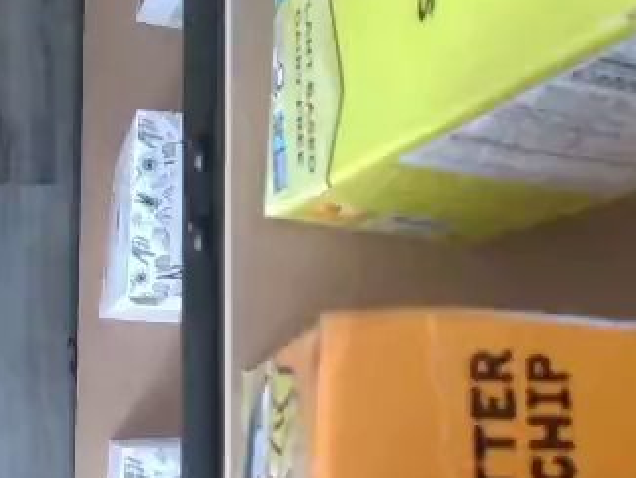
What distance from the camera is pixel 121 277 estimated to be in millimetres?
752

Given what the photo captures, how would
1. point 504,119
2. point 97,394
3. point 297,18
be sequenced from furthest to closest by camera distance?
point 97,394 > point 297,18 > point 504,119

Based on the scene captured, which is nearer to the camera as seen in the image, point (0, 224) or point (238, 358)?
point (238, 358)

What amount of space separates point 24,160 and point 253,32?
734mm

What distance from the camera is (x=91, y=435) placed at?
0.883 meters

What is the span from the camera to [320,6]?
0.235 m

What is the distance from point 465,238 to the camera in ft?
0.895

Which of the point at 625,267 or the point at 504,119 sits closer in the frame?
the point at 504,119

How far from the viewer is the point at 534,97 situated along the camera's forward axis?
0.162m

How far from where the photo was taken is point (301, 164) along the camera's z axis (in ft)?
0.803

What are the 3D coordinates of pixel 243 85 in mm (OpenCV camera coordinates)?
(-17, -36, 277)

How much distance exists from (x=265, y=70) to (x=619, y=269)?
0.098 meters

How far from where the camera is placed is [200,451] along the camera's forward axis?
11.63 inches

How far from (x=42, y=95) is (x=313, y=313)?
76.1cm

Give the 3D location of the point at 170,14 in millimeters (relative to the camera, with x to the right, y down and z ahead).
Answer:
(-113, -173, 910)

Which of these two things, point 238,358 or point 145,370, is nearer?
point 238,358

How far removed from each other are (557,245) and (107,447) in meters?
0.652

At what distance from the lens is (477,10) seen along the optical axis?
168 mm

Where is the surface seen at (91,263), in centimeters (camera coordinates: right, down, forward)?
(-17.4, 1.9, 90.5)

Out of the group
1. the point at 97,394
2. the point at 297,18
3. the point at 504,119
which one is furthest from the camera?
the point at 97,394

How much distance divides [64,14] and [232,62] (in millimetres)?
763

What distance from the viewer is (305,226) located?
0.902 ft

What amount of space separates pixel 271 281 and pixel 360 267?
0.070ft
